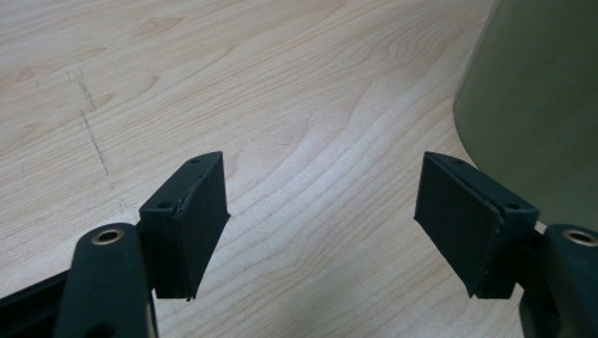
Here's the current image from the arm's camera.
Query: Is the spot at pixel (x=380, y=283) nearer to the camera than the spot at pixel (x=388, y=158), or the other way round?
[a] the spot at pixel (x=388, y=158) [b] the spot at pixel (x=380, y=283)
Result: b
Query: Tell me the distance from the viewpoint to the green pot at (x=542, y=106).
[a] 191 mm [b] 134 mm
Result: b
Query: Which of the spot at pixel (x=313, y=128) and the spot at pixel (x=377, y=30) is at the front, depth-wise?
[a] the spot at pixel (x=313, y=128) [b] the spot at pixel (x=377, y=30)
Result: a
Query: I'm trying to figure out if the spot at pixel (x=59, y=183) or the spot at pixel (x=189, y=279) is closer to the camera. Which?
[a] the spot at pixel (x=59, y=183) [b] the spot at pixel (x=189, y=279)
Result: b
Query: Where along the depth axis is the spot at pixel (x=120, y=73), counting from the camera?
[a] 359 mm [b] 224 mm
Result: b
